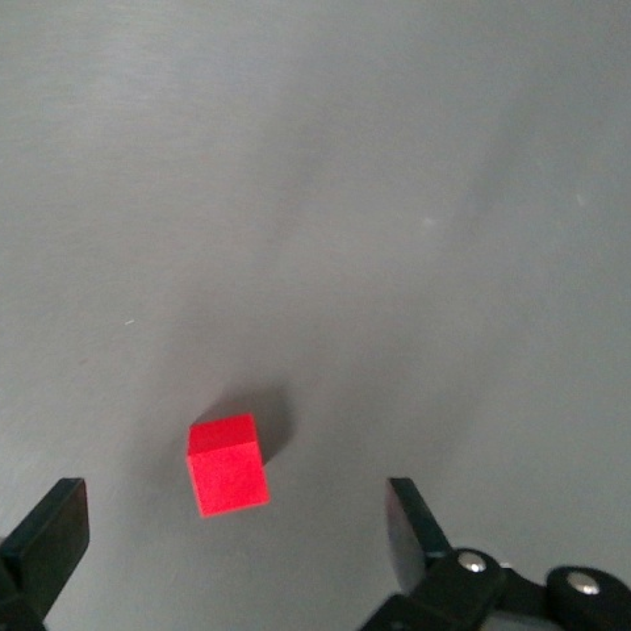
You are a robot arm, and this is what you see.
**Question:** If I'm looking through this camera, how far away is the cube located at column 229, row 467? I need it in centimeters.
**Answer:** 24.2 cm

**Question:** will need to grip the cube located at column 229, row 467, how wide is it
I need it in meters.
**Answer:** 0.035 m

